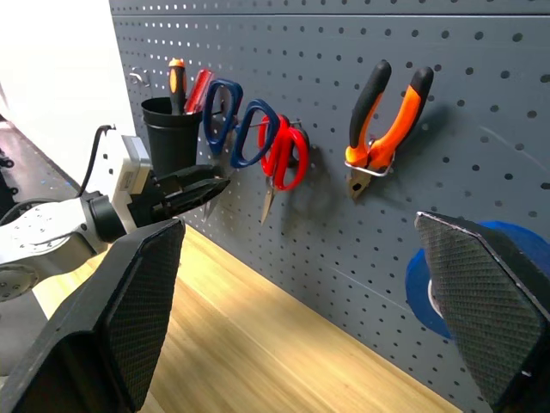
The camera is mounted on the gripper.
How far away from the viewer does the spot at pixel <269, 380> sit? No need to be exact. 417 mm
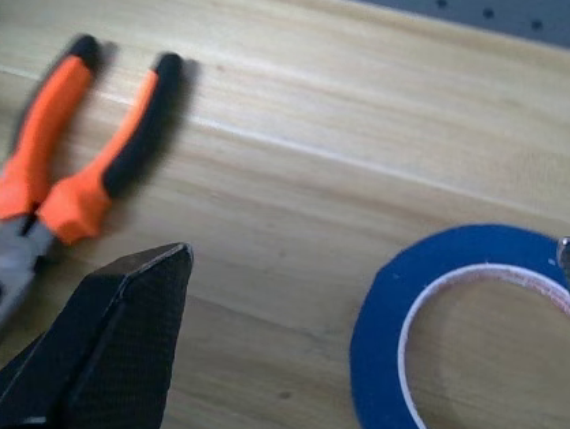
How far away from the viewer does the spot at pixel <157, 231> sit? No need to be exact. 230 mm
